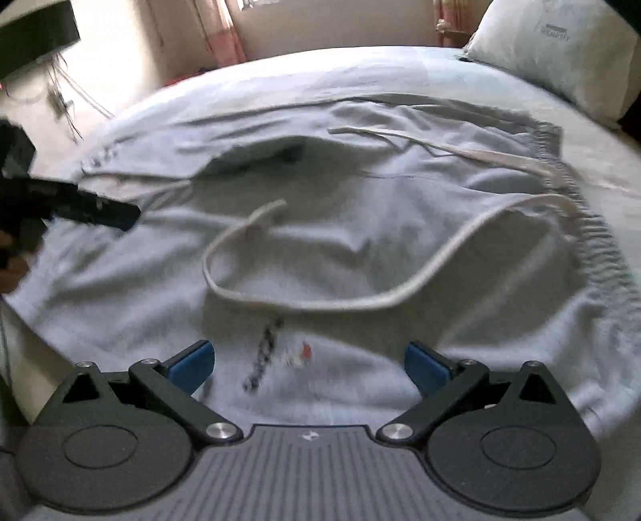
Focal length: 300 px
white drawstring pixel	x=322, y=305
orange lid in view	No
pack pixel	Pack not visible
